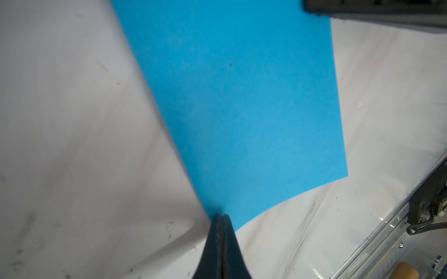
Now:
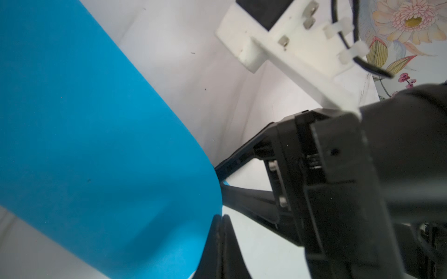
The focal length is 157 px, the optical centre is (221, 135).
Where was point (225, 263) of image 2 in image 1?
on the gripper
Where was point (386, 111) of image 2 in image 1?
moved
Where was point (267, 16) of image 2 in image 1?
moved
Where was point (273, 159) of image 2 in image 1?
moved
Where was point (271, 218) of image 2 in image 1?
moved
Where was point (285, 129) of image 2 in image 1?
moved
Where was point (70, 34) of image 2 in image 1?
out of view
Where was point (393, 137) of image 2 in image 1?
out of view
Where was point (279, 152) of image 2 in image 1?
moved
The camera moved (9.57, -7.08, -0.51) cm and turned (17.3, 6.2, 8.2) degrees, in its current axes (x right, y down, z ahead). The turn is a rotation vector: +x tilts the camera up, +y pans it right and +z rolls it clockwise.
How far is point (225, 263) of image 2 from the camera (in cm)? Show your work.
Match in image 1: it moves with the camera, so can't triangulate
Estimated depth ≈ 6.2 cm
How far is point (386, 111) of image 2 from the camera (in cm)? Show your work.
Match in image 1: it moved, so can't triangulate
Estimated depth ≈ 7.0 cm
